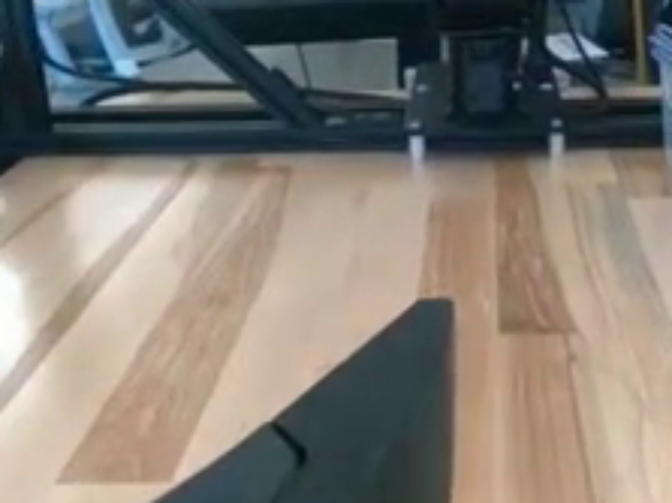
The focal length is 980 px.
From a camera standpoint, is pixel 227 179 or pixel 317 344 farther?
pixel 227 179

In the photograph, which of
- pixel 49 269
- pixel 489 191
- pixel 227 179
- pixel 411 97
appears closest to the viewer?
pixel 49 269

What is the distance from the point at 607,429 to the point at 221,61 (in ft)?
1.484

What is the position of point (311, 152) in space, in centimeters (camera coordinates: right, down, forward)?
(-1.7, -7.7, 76.7)

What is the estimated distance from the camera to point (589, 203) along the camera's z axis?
638 millimetres

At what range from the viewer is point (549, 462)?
39.2 cm

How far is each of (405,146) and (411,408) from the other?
2.256ft

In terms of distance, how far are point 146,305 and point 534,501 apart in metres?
0.257

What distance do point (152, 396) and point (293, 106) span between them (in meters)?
0.348

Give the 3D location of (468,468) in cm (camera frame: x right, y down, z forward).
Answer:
(5.4, 8.6, 39.5)

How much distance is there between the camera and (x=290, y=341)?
0.500 m

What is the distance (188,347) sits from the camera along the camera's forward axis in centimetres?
50.3

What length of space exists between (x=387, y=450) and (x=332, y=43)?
42.21 inches

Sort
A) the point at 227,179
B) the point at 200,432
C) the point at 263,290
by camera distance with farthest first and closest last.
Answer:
the point at 227,179, the point at 263,290, the point at 200,432

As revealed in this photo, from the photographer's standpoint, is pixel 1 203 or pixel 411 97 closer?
pixel 1 203

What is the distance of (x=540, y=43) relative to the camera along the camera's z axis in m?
0.739

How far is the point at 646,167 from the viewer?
2.265 ft

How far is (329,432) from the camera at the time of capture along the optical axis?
2.95 inches

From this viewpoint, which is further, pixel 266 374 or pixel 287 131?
pixel 287 131

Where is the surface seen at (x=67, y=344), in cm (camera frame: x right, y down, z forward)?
(-13.0, 4.5, 51.7)

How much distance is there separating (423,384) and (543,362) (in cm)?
39.0

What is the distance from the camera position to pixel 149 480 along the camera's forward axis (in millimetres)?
409

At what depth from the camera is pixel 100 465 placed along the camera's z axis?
42.0 cm
